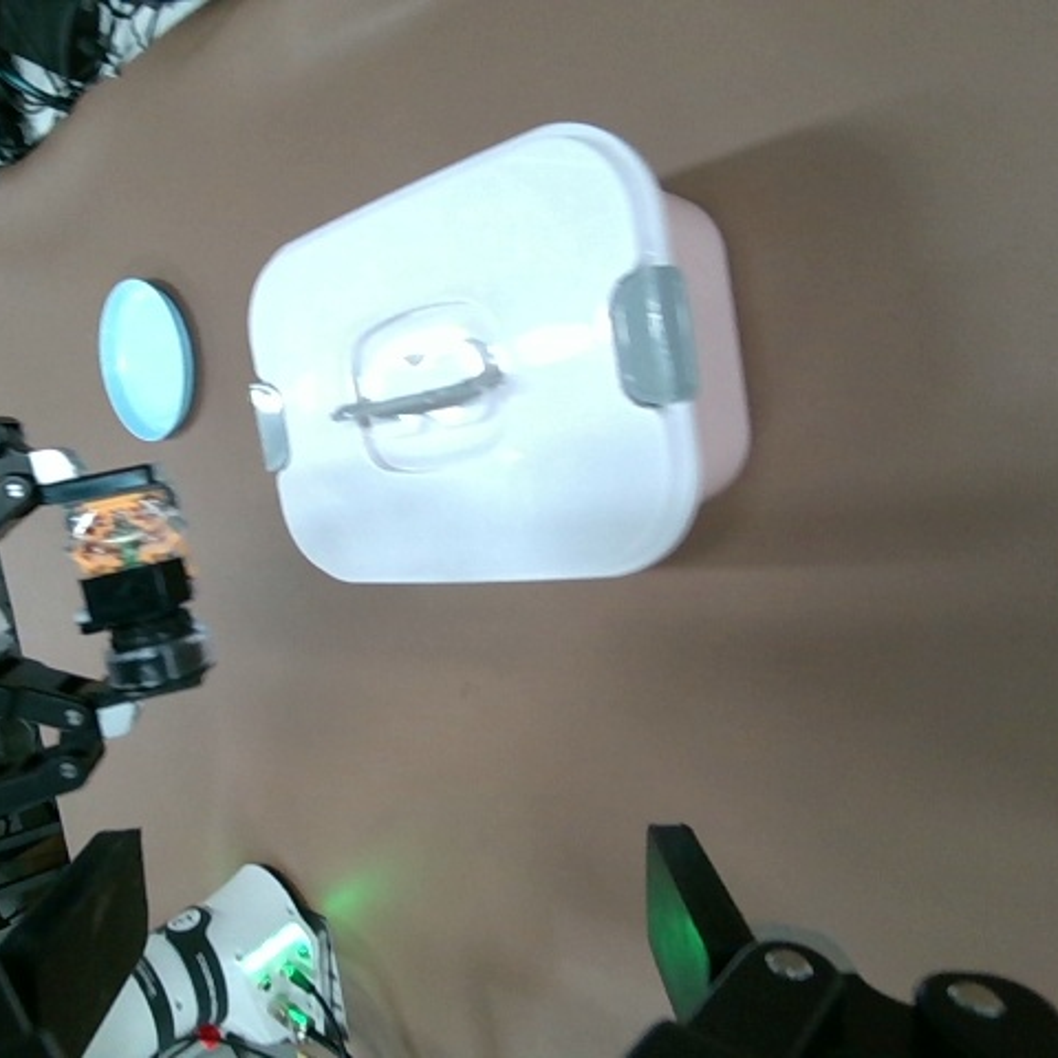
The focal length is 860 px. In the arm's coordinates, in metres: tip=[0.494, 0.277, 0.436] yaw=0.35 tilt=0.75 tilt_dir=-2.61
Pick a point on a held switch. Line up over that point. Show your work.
Held switch: at (131, 536)
Where the gripper would land: (952, 497)
Gap right in the picture ≈ -0.168 m
Gap up in the picture ≈ 0.026 m (measured parallel to the ground, though from here the point appears below the landing spot)
Picture right, in the arm's axes = (cos(yaw), sin(yaw)) = (cos(0.35), sin(0.35)) = (0.939, 0.343)
Picture up, in the arm's axes = (-sin(yaw), cos(yaw)) = (-0.343, 0.939)
Move = gap right × picture right + gap up × picture up = -0.168 × (0.939, 0.343) + 0.026 × (-0.343, 0.939) = (-0.167, -0.033) m
New position = tip + move = (0.494, 0.277) + (-0.167, -0.033) = (0.327, 0.244) m
Distance to move = √((-0.167)² + (-0.033)²) = 0.170 m
Lined up before moving (within 0.02 m)? 0.170 ≥ 0.02, so no
